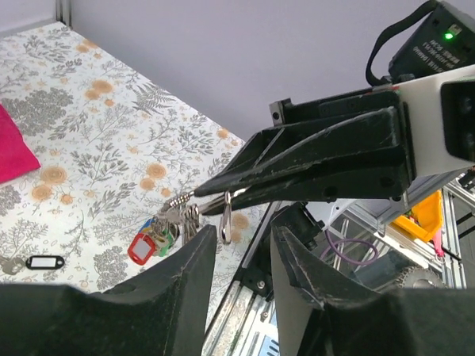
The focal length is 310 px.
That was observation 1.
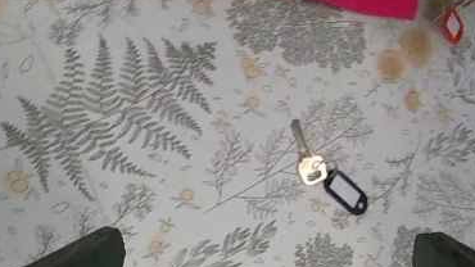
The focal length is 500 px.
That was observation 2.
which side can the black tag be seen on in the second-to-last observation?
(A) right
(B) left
B
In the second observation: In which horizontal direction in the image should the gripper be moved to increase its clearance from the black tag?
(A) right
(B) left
B
